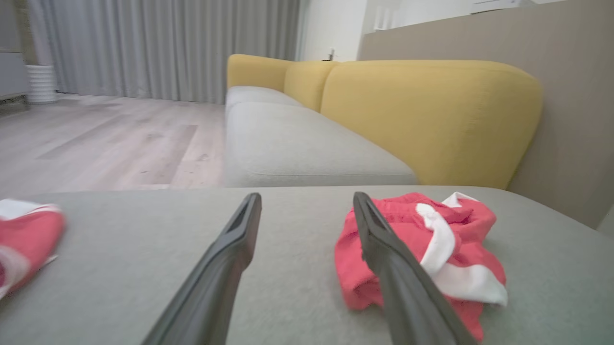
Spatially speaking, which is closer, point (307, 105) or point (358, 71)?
point (358, 71)

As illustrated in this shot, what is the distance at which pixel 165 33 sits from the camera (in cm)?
288.7

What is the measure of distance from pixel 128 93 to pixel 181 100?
0.649 meters

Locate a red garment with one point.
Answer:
(24, 239)

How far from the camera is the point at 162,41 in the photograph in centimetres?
291.1

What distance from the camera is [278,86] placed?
8.778ft

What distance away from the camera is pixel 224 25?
3043mm

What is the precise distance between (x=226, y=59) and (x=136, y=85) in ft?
4.031

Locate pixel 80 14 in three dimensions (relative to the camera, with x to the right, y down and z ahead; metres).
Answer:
(-2.645, -1.981, 2.541)

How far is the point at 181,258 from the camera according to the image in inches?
9.17

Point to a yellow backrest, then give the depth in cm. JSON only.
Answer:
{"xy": [427, 115], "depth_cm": 75.7}

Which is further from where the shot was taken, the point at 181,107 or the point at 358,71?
the point at 181,107

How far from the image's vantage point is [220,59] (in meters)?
3.201

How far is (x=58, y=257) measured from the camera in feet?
0.710

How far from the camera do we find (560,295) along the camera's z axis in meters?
0.249

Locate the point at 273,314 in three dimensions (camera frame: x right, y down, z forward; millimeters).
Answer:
(-27, 108, 191)

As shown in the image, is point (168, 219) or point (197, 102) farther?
point (197, 102)

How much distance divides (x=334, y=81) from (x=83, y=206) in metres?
1.408

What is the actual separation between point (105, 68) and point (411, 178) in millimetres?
3848
